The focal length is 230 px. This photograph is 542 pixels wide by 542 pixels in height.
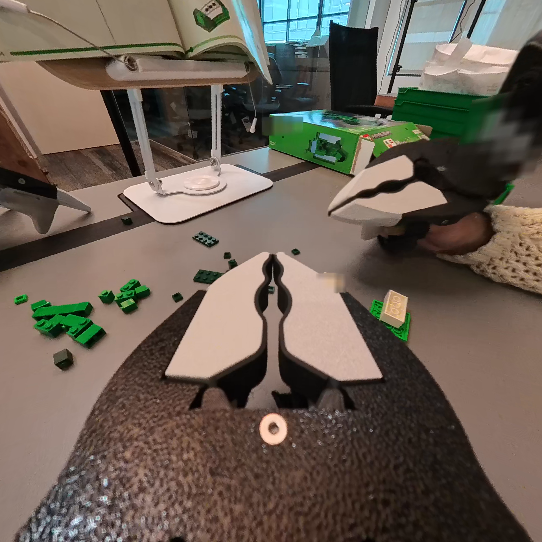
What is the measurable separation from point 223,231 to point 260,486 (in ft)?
0.951

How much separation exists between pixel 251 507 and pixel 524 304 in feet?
1.026

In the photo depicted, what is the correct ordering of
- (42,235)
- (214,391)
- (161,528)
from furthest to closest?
(42,235) → (214,391) → (161,528)

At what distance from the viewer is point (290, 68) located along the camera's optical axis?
3.304 metres

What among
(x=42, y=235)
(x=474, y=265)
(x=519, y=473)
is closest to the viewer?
(x=519, y=473)

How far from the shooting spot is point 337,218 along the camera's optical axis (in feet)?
0.660

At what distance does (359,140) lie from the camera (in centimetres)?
42.6

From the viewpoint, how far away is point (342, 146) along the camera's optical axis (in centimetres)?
45.8

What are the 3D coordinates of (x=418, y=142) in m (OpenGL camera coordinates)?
(0.141, 0.123, -0.218)

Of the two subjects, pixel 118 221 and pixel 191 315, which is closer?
pixel 191 315

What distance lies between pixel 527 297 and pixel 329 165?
15.49 inches

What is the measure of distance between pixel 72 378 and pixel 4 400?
3.7 cm

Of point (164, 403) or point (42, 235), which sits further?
point (42, 235)

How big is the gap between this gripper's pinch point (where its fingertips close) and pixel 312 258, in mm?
137

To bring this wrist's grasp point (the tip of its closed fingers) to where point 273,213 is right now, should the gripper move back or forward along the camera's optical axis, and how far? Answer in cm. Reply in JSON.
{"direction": "forward", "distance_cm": 20.7}

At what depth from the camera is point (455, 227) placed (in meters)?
0.224

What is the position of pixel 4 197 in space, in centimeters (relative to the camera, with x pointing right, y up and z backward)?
(-29.3, 8.1, -25.0)

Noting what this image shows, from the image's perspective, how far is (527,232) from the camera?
220 millimetres

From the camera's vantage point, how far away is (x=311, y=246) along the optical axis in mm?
289

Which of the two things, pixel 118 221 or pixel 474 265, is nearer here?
pixel 474 265

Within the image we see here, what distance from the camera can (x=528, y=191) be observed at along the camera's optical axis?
43.5cm

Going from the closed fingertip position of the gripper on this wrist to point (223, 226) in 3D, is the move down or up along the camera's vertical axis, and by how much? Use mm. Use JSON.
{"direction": "up", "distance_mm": 54}

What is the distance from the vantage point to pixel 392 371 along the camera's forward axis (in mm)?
66

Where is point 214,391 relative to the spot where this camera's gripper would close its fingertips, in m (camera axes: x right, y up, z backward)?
(-0.015, -0.041, 0.084)

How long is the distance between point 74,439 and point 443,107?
2.759 feet

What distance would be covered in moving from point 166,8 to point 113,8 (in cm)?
6.0

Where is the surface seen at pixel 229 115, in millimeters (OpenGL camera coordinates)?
(-578, 2196, -3202)
